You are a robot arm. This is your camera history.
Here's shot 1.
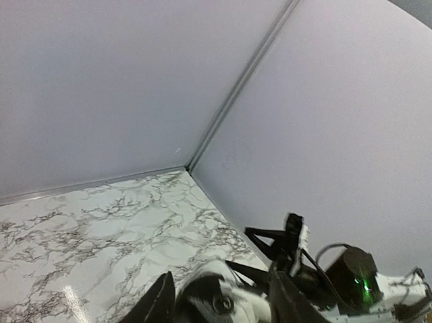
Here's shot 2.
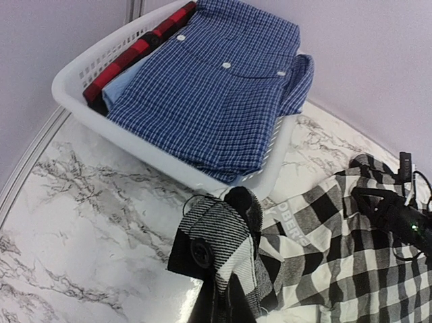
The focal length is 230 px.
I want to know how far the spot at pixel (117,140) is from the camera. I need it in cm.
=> ~18.6 centimetres
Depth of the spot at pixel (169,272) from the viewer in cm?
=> ~24.3 centimetres
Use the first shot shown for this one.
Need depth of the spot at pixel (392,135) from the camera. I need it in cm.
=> ~50.9 centimetres
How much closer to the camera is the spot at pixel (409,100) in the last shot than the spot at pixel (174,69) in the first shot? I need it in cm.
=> 17.3 centimetres
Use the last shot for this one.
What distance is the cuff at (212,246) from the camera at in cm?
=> ~8.4 centimetres
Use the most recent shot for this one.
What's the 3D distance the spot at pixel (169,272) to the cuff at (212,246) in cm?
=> ~19.4 centimetres
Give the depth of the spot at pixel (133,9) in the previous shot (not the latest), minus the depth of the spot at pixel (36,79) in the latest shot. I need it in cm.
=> 13.5 centimetres
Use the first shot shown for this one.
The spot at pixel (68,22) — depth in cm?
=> ~30.5 centimetres
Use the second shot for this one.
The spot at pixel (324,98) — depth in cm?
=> ~49.2 centimetres
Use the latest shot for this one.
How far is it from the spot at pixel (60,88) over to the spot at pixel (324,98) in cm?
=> ~52.0 centimetres
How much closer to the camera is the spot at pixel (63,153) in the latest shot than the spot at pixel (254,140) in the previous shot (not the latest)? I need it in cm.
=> 53.2 centimetres
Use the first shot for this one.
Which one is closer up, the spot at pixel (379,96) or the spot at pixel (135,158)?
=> the spot at pixel (379,96)
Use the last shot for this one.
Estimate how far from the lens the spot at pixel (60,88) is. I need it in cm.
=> ~18.9 centimetres
